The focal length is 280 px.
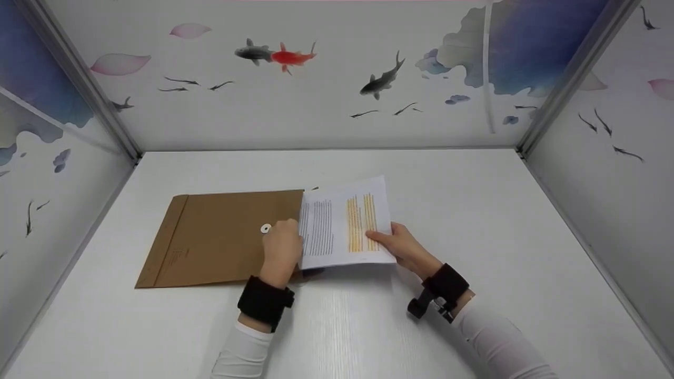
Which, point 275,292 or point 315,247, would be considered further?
point 315,247

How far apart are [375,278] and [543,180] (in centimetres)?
64.5

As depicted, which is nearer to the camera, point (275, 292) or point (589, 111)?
point (275, 292)

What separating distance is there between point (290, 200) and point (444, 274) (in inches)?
14.80

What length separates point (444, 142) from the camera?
86.9 centimetres

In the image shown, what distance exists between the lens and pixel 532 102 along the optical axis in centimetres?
78.3

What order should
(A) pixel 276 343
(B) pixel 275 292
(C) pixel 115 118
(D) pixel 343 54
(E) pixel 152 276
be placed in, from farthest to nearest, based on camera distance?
(C) pixel 115 118 → (D) pixel 343 54 → (E) pixel 152 276 → (A) pixel 276 343 → (B) pixel 275 292

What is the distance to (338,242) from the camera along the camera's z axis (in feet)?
1.91

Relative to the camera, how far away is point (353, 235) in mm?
590

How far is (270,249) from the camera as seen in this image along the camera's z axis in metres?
0.47

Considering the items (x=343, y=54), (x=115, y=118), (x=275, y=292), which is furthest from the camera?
(x=115, y=118)

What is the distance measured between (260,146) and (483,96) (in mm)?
645

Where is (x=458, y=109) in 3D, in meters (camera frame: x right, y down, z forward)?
(0.361, -0.226, 0.799)

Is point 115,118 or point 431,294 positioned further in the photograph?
point 115,118

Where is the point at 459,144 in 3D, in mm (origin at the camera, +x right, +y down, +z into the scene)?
(400, -138, 874)

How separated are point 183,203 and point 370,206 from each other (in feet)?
1.50

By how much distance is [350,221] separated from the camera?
24.03 inches

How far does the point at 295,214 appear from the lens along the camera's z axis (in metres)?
0.66

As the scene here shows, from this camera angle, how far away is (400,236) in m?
0.54

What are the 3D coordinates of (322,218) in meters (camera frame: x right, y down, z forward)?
(-0.023, 0.067, 0.631)

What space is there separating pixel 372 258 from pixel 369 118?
433 mm

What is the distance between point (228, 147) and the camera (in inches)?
32.69

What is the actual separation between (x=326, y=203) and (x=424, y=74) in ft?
1.38
